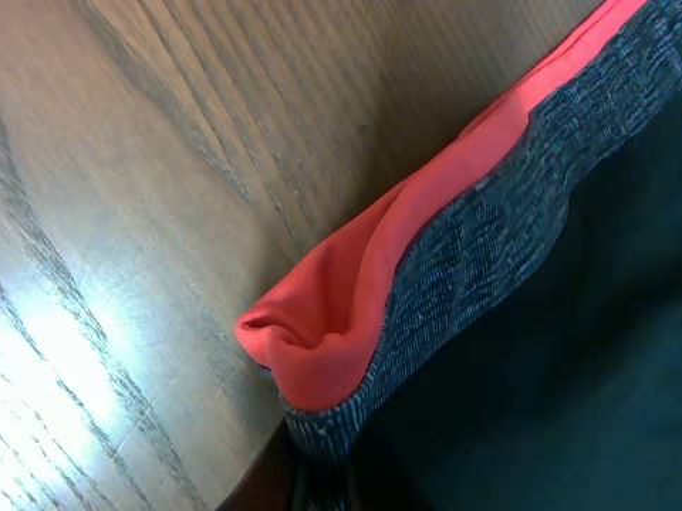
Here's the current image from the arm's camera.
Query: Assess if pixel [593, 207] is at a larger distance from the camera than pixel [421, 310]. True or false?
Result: True.
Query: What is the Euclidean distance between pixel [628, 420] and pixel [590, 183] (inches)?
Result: Roughly 3.9 inches.
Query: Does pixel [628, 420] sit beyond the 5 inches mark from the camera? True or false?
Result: True.
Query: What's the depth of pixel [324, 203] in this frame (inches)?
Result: Roughly 6.7 inches.
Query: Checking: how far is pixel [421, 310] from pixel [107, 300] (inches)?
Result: Roughly 4.2 inches.
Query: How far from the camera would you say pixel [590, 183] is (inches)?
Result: Roughly 7.5 inches.
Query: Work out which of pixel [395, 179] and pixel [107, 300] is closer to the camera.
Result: Pixel [107, 300].
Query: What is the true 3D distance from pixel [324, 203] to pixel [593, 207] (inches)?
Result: Roughly 4.4 inches.
